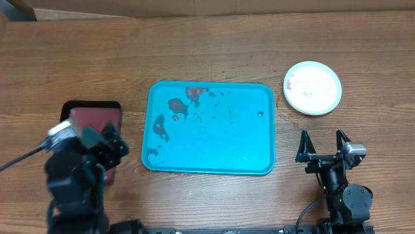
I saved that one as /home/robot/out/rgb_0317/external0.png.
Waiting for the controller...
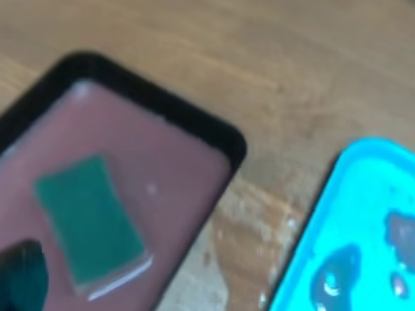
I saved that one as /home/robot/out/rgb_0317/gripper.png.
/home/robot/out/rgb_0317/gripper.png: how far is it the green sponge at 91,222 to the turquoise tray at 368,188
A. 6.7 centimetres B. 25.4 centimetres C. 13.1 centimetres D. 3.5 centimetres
B. 25.4 centimetres
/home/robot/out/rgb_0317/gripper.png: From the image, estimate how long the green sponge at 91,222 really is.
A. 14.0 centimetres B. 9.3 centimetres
B. 9.3 centimetres
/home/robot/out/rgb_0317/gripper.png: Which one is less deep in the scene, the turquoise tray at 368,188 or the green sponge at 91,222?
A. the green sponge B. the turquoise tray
A. the green sponge
